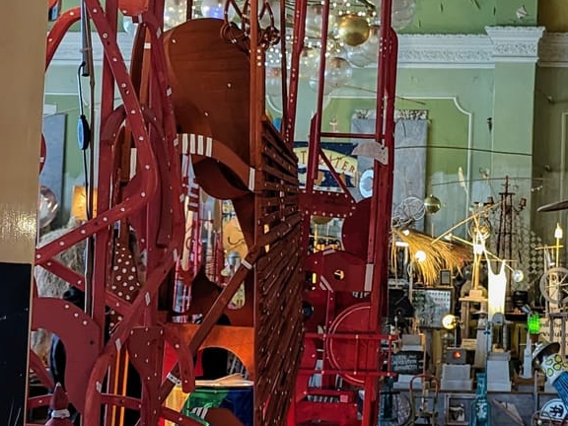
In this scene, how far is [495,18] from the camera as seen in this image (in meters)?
18.4

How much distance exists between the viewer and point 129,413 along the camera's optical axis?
511cm

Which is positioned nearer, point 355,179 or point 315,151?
point 315,151

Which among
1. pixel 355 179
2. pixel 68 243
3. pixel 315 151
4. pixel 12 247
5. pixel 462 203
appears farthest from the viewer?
pixel 462 203

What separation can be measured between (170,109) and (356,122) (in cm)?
1466

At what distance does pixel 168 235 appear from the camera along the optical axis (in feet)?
11.6

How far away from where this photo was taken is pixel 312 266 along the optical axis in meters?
5.30

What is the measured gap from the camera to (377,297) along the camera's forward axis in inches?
202

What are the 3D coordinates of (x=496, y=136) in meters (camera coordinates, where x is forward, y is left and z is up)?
(18.29, -3.00, 1.09)

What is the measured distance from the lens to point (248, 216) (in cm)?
360

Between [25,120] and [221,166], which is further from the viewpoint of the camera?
[221,166]

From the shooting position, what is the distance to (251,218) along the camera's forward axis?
358 cm

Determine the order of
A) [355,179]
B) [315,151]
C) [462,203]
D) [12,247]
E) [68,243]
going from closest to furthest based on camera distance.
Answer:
[12,247] → [68,243] → [315,151] → [355,179] → [462,203]

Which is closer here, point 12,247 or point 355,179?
point 12,247

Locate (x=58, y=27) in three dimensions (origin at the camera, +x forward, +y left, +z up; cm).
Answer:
(377, 61, 52)

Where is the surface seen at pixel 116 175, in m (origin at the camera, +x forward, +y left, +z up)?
(3.72, 0.45, 0.11)

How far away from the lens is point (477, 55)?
61.0ft

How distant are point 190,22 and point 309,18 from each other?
7.33 m

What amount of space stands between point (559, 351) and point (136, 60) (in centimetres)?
1398

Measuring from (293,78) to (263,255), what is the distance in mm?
1081

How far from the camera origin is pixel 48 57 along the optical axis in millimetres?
3204

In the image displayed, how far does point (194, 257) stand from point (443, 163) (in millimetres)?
13548

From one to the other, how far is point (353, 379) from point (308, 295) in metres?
0.45
